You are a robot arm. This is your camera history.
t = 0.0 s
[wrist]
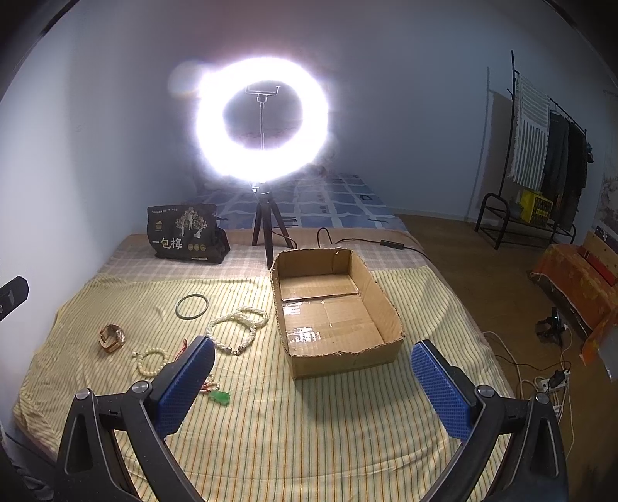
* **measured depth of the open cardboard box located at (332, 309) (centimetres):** 43.5
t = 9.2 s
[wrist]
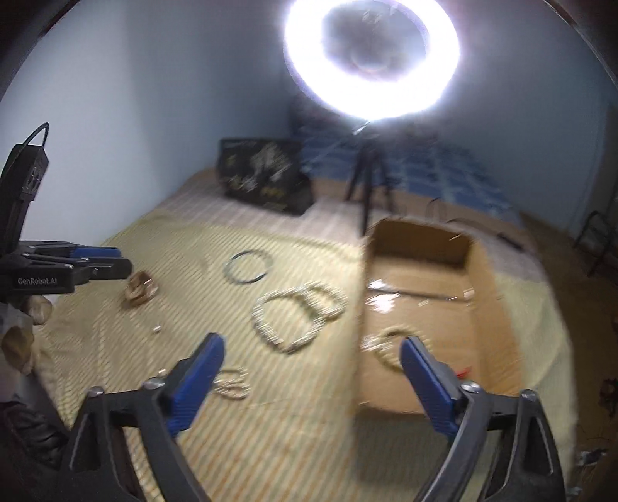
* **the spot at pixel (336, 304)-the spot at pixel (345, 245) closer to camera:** spot at pixel (336, 304)
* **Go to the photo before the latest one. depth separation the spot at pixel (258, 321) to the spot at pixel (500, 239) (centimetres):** 96.4
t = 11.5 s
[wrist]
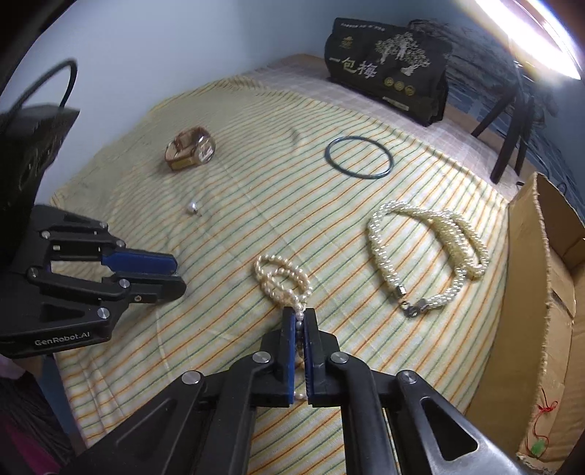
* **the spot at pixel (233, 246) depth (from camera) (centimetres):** 16.2
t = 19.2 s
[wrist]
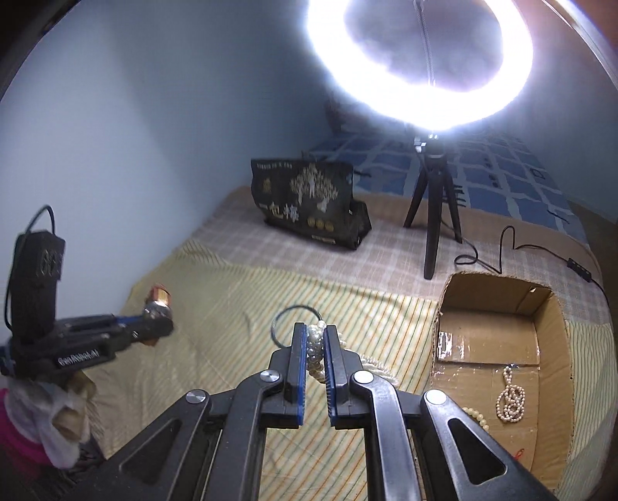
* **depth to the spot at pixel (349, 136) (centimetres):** 94.8
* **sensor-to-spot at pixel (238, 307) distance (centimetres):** 36.0
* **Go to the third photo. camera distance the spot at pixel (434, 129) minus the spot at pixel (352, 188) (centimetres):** 6.5
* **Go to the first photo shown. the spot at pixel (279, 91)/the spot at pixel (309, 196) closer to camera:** spot at pixel (279, 91)
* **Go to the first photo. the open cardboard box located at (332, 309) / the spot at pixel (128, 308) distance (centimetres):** 43.7
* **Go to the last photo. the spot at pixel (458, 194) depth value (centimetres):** 48.3
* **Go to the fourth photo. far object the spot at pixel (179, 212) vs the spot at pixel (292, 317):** spot at pixel (179, 212)
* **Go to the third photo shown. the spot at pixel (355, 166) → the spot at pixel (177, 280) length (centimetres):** 18.4
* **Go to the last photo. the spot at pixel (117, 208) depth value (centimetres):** 38.1
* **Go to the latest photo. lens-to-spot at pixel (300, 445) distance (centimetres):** 20.3
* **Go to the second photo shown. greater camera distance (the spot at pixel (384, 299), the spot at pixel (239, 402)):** spot at pixel (384, 299)
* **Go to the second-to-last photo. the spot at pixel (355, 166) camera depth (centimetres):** 20.1
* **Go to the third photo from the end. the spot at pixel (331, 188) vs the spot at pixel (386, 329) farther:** spot at pixel (331, 188)
